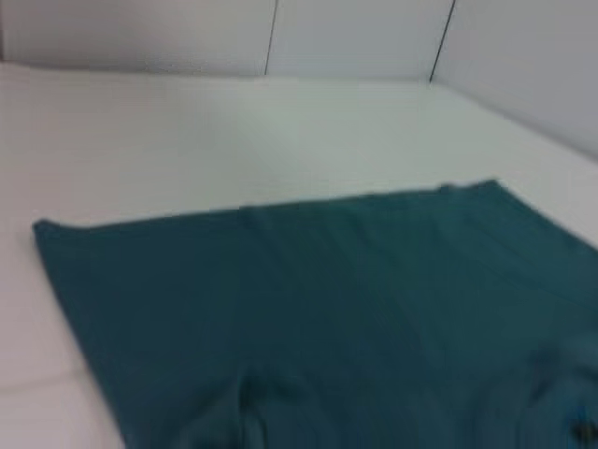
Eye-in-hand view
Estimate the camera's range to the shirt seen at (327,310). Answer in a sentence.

The distance from the camera to the shirt seen at (327,310) comes out to 42.4 cm.

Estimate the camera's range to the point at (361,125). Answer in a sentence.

The distance from the camera to the point at (361,125) comes out to 82.9 cm.

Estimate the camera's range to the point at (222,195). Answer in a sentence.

The distance from the camera to the point at (222,195) comes out to 55.8 cm.

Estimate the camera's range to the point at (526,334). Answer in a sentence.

The distance from the camera to the point at (526,334) comes out to 44.2 cm.

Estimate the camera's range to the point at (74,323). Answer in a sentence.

The distance from the camera to the point at (74,323) comes out to 36.4 cm.

